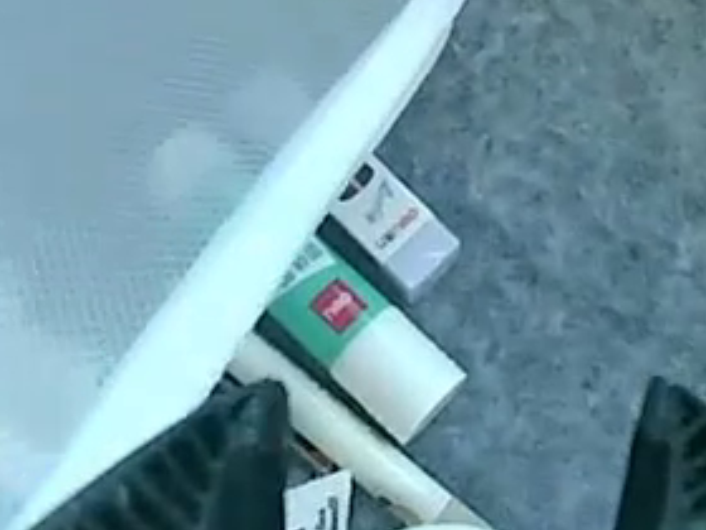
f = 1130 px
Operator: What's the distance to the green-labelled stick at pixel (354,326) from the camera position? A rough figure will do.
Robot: 23 centimetres.
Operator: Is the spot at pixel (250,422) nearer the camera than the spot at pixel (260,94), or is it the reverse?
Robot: The spot at pixel (250,422).
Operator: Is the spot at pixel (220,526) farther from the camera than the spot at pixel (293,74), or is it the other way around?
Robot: The spot at pixel (293,74).
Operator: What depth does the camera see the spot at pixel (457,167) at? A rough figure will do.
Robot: 26 centimetres.
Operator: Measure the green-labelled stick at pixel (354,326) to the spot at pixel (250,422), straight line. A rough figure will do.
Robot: 12 centimetres.
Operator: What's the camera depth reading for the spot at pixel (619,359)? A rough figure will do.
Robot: 25 centimetres.
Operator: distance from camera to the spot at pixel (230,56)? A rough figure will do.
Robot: 23 centimetres.
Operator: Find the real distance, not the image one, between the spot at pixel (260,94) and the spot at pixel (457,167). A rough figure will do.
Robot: 5 centimetres.
